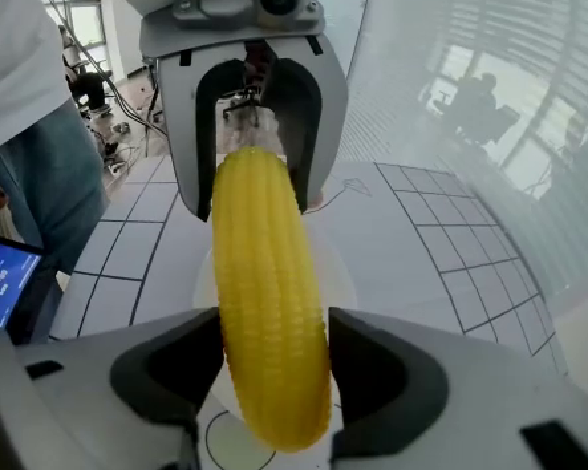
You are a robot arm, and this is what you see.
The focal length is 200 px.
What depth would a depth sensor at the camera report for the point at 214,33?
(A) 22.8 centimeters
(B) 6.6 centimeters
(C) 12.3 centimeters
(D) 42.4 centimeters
B
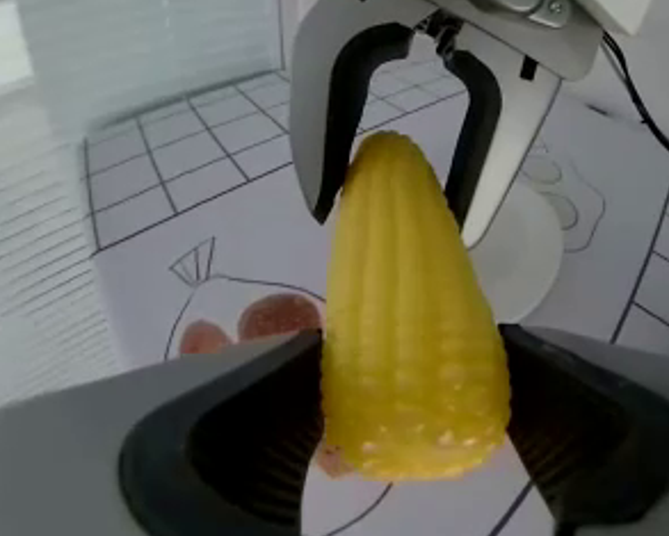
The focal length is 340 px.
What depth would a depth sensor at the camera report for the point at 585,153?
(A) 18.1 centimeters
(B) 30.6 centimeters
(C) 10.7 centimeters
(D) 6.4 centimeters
B
